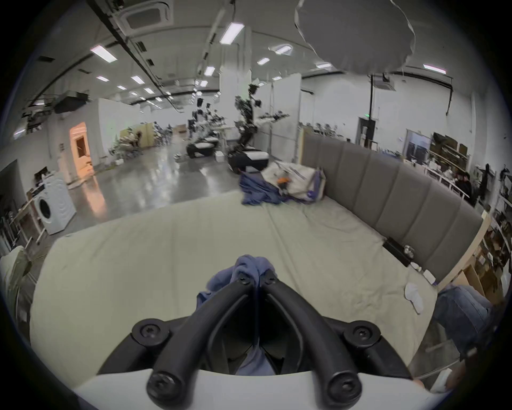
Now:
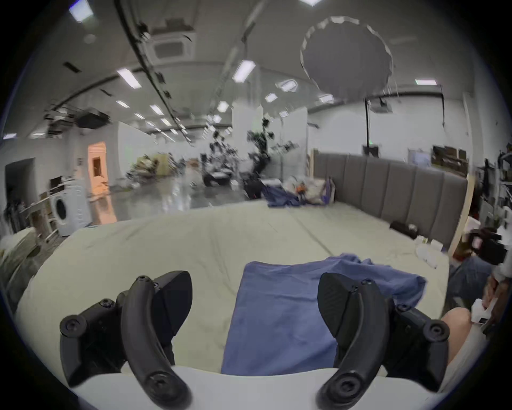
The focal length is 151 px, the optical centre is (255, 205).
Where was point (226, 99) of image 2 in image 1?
[213, 63]
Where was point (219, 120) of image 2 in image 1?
[206, 85]
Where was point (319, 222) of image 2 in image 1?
[298, 234]
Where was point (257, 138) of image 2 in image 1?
[243, 107]
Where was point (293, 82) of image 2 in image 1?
[288, 47]
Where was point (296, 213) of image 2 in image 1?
[273, 216]
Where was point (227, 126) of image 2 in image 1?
[215, 91]
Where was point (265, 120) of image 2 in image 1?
[252, 86]
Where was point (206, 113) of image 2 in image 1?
[193, 78]
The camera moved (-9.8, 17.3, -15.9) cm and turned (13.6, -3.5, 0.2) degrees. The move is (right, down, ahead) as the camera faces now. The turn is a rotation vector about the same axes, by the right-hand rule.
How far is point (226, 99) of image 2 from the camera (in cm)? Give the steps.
In image 1: (213, 63)
Lens distortion: too large to triangulate
Depth ≈ 602.4 cm
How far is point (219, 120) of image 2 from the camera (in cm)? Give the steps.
In image 1: (206, 85)
Lens distortion: too large to triangulate
Depth ≈ 684.7 cm
